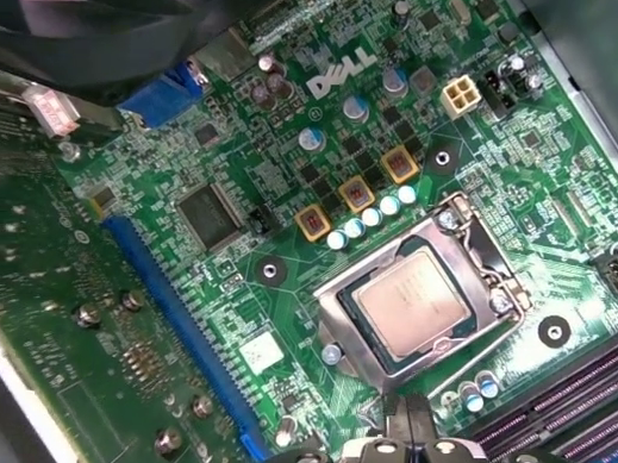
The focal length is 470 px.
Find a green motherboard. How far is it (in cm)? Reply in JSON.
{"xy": [119, 382], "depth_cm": 12.6}
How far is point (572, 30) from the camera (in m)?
0.158
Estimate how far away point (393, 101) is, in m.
0.170
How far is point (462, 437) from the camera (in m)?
0.169
